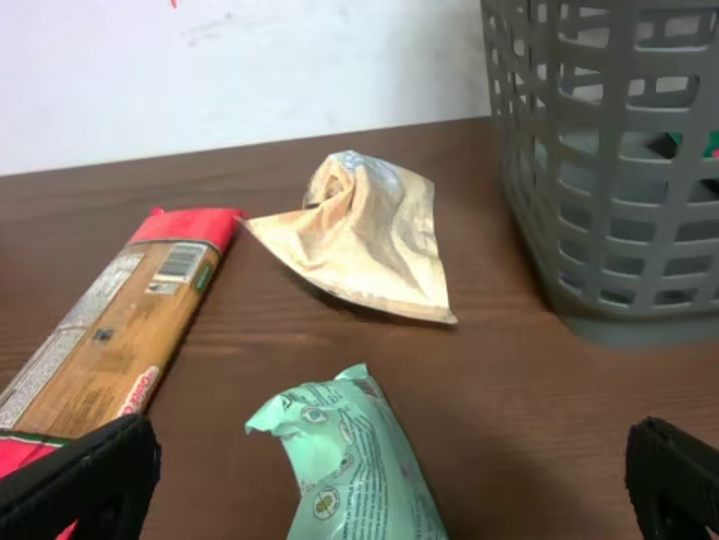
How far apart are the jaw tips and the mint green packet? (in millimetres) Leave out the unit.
118
